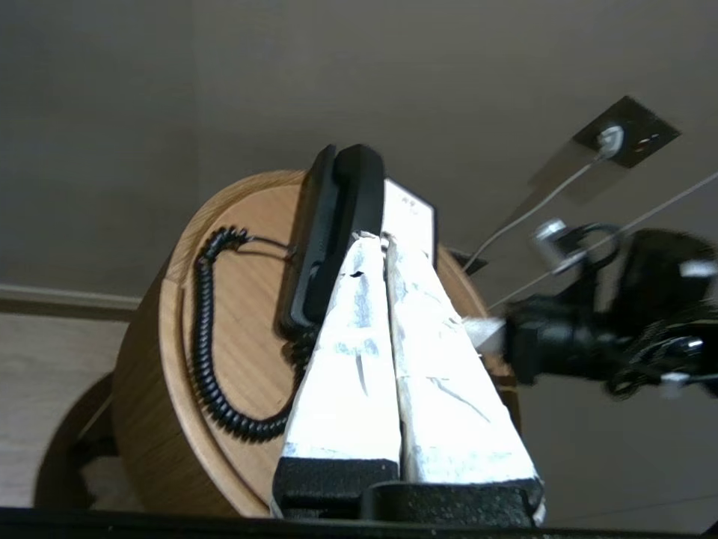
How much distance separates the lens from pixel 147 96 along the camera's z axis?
19.34 inches

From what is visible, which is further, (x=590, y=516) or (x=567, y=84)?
(x=590, y=516)

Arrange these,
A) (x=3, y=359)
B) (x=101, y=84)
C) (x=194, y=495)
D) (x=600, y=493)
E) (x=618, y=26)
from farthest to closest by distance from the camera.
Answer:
(x=600, y=493), (x=3, y=359), (x=618, y=26), (x=101, y=84), (x=194, y=495)

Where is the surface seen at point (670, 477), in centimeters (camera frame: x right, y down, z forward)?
(58.6, 39.1, 93.5)

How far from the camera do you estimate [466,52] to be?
1.803 ft

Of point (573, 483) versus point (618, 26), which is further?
point (573, 483)

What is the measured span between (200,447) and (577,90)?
61.9 cm

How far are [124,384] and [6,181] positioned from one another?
0.323 metres

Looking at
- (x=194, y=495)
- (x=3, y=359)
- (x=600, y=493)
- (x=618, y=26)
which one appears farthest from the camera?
(x=600, y=493)

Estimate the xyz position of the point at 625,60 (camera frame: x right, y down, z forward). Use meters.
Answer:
(0.329, -0.259, 0.620)

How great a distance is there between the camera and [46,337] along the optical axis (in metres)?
0.790

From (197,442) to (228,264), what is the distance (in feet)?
0.521

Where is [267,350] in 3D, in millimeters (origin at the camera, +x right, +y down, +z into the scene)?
(-77, 68, 409)

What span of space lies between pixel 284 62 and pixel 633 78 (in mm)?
462

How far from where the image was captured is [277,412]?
1.269ft

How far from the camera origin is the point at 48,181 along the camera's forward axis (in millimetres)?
554

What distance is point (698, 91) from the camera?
0.707m

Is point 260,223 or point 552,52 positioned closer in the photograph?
point 260,223

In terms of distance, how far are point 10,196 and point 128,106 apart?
203 millimetres

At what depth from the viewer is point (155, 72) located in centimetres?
47.0

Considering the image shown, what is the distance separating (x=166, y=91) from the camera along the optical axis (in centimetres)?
49.1

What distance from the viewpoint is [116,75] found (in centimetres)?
46.2

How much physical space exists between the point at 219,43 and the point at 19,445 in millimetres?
669
